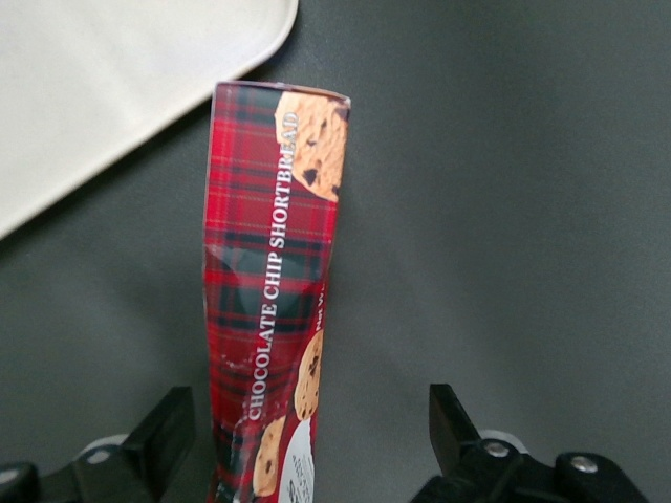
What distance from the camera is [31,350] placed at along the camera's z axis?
0.635ft

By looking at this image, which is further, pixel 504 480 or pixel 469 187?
pixel 469 187

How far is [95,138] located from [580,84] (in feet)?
0.778

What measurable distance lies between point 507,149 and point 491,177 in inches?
0.65

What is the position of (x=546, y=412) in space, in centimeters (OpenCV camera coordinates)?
(11.8, 8.8, 22.9)

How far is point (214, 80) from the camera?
0.185 metres

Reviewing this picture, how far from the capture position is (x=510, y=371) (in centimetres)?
22.3

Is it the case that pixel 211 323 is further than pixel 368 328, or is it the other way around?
pixel 368 328

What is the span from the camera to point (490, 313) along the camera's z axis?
0.713 ft

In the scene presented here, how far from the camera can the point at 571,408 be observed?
231 millimetres

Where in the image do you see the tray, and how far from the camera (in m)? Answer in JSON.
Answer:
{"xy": [114, 85], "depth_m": 0.181}

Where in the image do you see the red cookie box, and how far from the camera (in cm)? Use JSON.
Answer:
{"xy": [274, 282], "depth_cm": 12.1}

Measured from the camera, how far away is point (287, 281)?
0.122 metres

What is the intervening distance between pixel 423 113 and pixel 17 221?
195 mm

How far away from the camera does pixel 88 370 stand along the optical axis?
19.8cm

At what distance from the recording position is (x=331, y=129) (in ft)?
0.390

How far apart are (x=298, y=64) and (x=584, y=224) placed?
0.169 metres

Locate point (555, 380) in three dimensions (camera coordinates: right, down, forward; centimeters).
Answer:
(12.2, 7.0, 22.7)

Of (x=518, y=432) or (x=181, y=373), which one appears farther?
(x=518, y=432)
